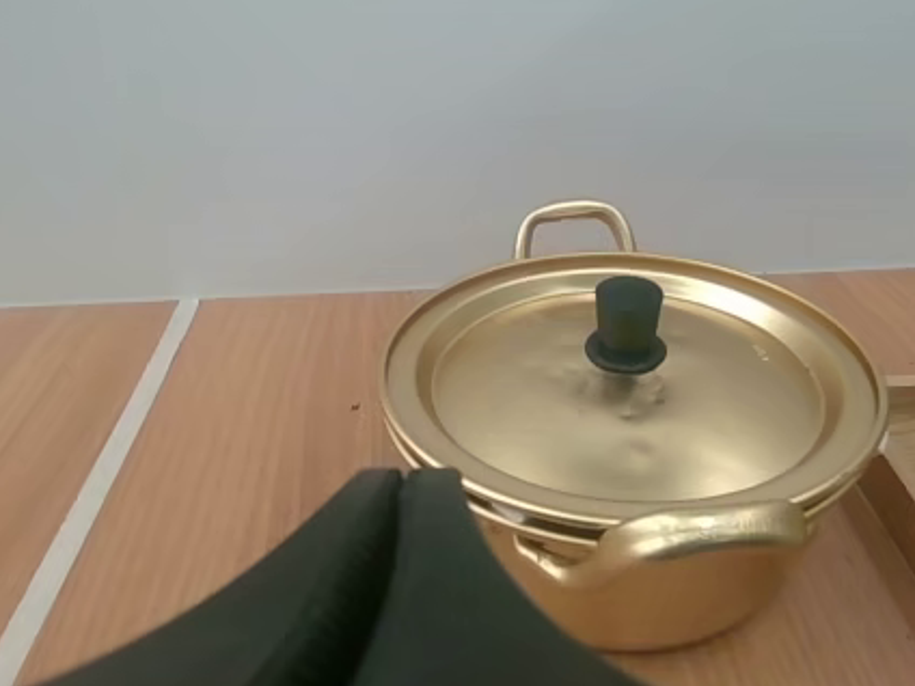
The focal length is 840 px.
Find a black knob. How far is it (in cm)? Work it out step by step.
Pixel: (622, 326)
Endpoints: (625, 277), (625, 374)
Size in pixels = 374 - 277 = 97 px
Real size ≈ 3.3 cm
Depth = focal length · real size / size in pixels = 840 · 3.3 / 97 = 28.6 cm
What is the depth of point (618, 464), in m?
0.249
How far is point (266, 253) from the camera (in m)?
0.484
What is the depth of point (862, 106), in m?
0.460
